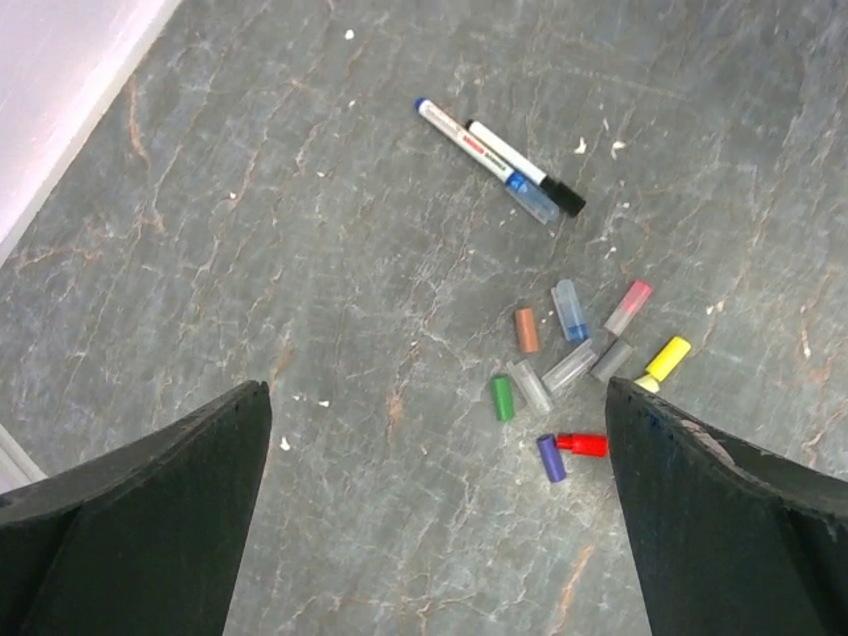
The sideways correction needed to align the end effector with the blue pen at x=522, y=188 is 59 millimeters right.
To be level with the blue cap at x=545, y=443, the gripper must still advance 103 millimeters.
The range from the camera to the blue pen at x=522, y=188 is 403 millimeters.
